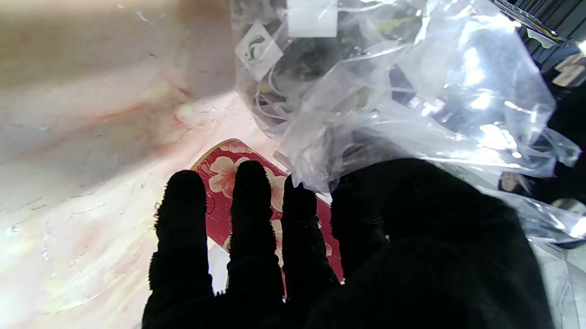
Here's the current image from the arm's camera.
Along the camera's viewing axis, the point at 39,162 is 0.116m out.
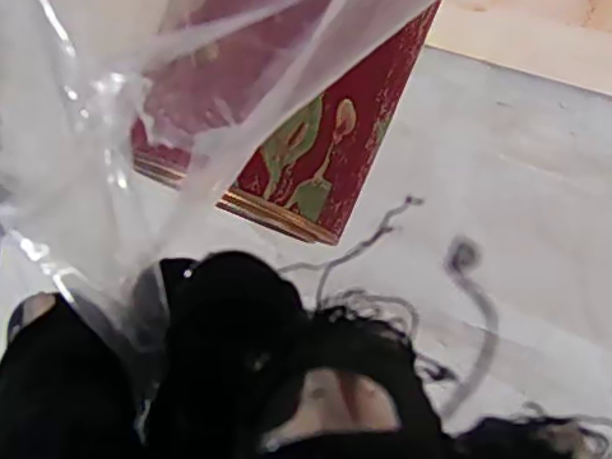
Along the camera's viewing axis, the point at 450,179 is 0.496m out.
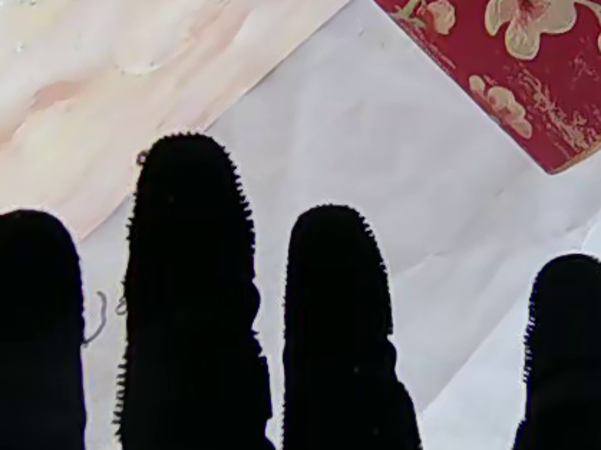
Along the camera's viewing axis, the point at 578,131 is 0.336m out.
